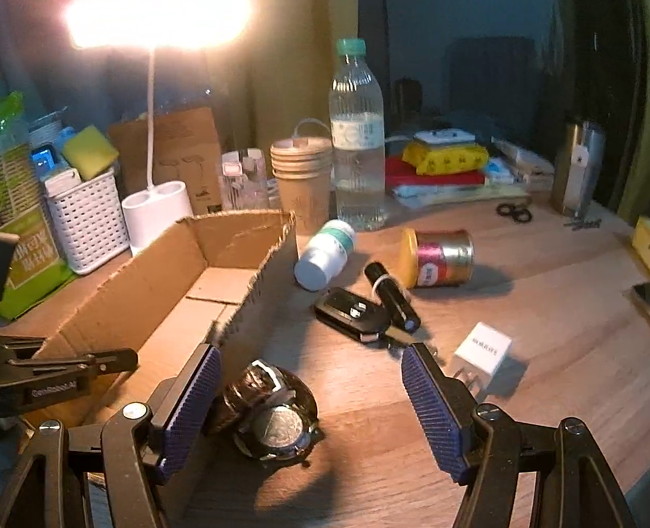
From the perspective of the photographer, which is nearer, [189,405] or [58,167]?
[189,405]

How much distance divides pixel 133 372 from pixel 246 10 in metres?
0.496

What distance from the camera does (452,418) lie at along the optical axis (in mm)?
73

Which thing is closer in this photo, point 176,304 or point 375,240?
point 176,304

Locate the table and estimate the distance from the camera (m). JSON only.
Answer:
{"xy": [550, 338], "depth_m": 0.228}

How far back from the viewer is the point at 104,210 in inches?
13.42

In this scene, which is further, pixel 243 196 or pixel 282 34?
pixel 282 34

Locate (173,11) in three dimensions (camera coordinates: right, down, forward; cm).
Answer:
(-12.3, -21.0, 18.1)

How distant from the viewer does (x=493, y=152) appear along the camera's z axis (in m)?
0.567

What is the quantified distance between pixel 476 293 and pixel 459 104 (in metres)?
0.551

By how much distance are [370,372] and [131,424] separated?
18.5cm

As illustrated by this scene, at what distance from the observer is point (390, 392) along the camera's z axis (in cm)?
20.9

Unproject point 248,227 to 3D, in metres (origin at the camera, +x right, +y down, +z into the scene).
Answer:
(-0.075, -0.036, 0.308)

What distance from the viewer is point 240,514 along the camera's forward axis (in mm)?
137

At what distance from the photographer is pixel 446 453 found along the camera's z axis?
0.232 ft

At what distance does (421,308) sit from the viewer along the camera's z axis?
0.278 meters

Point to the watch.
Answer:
(272,410)

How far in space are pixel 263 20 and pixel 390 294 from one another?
43.6 centimetres

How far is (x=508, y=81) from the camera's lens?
0.633 meters
